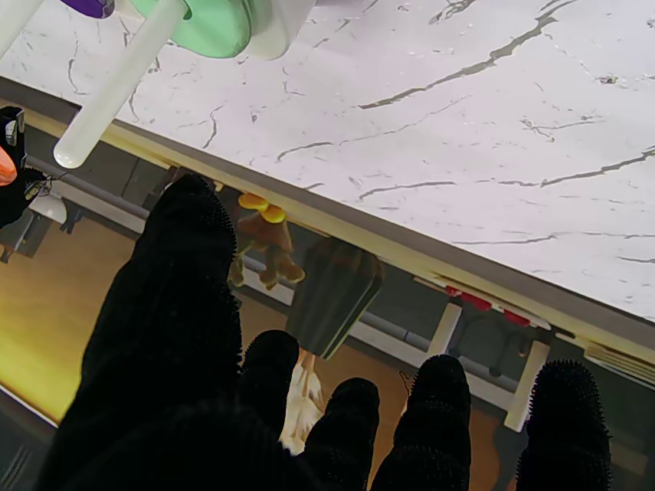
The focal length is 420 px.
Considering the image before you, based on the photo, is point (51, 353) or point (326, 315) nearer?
point (326, 315)

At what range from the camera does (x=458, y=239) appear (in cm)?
37.2

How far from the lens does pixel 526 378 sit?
23.49 inches

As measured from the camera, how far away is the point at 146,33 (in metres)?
0.153

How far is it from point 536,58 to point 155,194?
746 millimetres

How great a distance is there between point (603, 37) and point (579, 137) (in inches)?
2.25

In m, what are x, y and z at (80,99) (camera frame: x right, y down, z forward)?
(-0.334, -0.197, 0.556)

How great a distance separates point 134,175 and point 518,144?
2.489ft

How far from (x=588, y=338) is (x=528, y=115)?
52.3cm

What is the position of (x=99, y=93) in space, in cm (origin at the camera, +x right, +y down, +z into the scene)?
(-8.1, -5.4, 14.8)

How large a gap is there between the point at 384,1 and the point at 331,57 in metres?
0.054

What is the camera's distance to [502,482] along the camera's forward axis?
58.1 centimetres

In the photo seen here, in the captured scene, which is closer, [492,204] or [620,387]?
[492,204]

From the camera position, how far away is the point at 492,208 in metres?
0.294

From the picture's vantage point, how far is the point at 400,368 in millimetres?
623

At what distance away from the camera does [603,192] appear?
22.3cm

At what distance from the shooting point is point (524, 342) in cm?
60.8

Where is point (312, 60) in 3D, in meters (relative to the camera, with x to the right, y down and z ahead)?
(-0.008, -0.104, 0.237)

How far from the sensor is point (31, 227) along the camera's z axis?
81.4 centimetres

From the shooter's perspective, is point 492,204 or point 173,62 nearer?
point 492,204

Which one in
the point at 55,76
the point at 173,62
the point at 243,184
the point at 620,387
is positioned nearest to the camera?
the point at 173,62

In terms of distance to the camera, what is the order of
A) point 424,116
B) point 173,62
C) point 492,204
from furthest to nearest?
point 173,62 → point 492,204 → point 424,116

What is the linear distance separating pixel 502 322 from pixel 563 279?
0.298m
